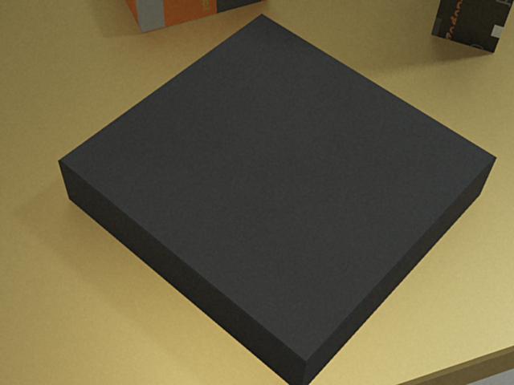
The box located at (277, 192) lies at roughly 35.7 cm from the camera.
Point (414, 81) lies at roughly 44.9 cm from the camera.
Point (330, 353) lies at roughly 33.1 cm from the camera.
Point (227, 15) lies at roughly 47.9 cm from the camera.
